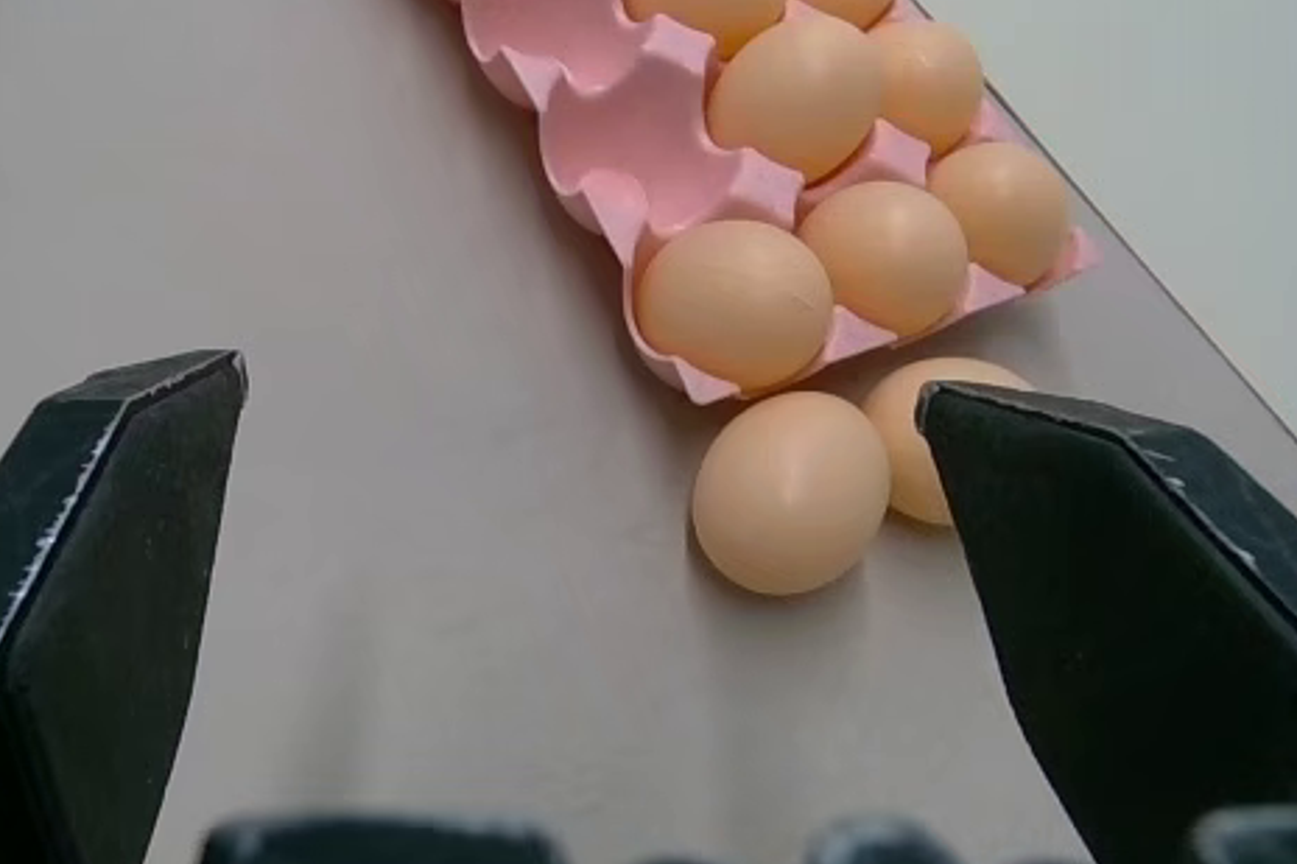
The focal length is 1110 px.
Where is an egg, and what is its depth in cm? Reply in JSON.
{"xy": [792, 482], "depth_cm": 21.9}
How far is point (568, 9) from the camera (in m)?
0.300
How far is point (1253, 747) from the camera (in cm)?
6.3
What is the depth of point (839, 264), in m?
0.252
